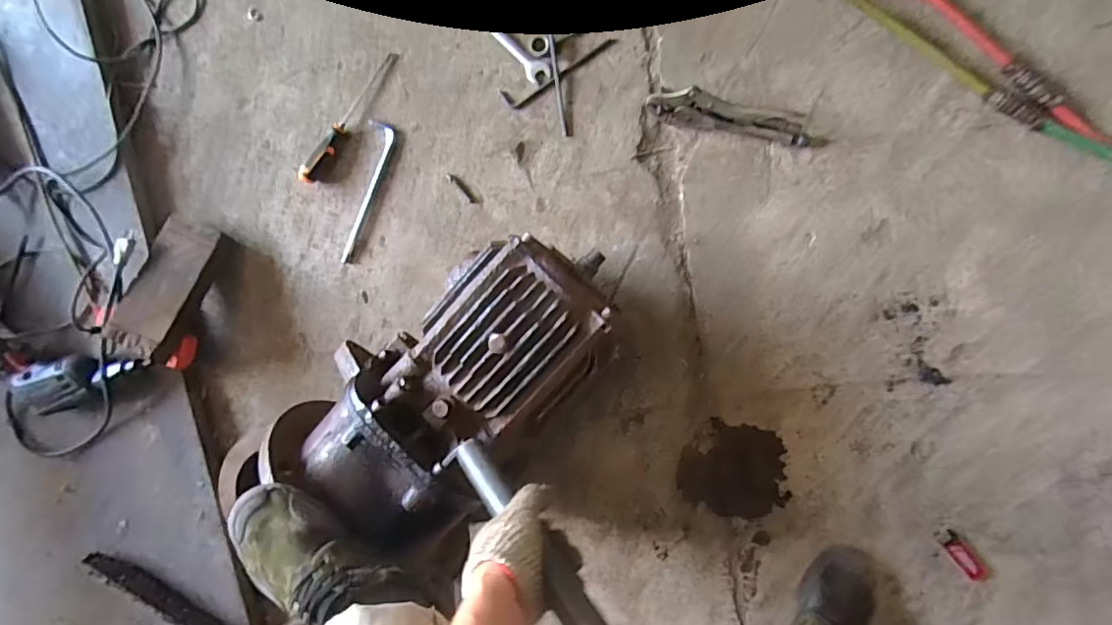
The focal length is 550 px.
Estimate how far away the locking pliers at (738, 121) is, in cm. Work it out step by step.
Edge pixels: (644, 103), (811, 136)
Actual span parallel to the image plane ≈ 23.3 cm
Apparent span = √((811 − 644)² + (136 − 103)²) = 170 px
Depth = focal length × actual span / apparent span = 550 × 23.3 / 170 = 75.4 cm
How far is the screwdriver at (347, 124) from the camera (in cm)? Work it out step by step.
Edge pixels: (398, 57), (302, 181)
Actual span parallel to the image plane ≈ 24.4 cm
Apparent span = √((398 − 302)² + (181 − 57)²) = 157 px
Depth = focal length × actual span / apparent span = 550 × 24.4 / 157 = 85.5 cm
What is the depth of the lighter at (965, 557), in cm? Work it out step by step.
Edge pixels: (941, 530), (985, 580)
Actual span parallel to the image plane ≈ 9.3 cm
Apparent span = √((985 − 941)² + (580 − 530)²) = 67 px
Depth = focal length × actual span / apparent span = 550 × 9.3 / 67 = 76.3 cm
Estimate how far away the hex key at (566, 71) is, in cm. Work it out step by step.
Edge pixels: (501, 96), (618, 40)
Actual span parallel to the image plane ≈ 19.1 cm
Apparent span = √((618 − 501)² + (96 − 40)²) = 130 px
Depth = focal length × actual span / apparent span = 550 × 19.1 / 130 = 80.8 cm
